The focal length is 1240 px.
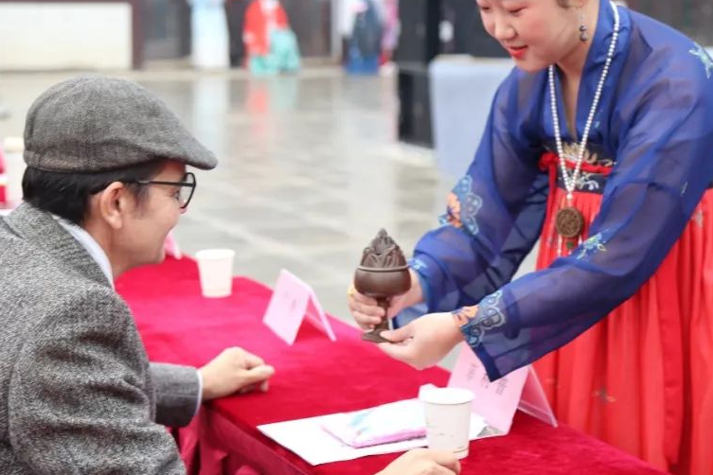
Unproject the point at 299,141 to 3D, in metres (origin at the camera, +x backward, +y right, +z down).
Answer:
(-9.58, -0.44, -0.75)

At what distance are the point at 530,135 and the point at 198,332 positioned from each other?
2.50ft

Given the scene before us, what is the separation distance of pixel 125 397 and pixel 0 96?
12109 mm

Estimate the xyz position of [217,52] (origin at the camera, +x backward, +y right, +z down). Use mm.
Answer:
(-17240, -1949, -2591)

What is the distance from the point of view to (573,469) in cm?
161

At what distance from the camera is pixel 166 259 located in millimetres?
2872

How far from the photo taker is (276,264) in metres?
5.50

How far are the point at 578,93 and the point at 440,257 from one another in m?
0.38

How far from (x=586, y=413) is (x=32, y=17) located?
15.7 metres

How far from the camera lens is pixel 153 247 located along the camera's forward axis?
60.6 inches

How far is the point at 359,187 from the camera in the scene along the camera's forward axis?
751 cm

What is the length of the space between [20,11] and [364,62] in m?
4.67

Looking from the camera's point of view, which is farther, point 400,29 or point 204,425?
point 400,29

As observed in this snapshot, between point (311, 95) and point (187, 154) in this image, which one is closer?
point (187, 154)

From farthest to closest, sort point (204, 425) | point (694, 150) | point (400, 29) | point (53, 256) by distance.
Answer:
point (400, 29), point (204, 425), point (694, 150), point (53, 256)

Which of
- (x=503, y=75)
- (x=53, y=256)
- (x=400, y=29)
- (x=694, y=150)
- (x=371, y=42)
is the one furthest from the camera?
(x=371, y=42)

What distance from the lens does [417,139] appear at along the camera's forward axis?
351 inches

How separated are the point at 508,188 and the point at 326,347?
45 cm

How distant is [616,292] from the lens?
174 cm

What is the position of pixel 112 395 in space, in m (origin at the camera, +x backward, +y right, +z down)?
(-1.36, -0.27, 0.17)

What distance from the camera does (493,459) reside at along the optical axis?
164 cm

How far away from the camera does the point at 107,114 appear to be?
1428mm

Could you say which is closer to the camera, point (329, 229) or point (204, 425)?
point (204, 425)
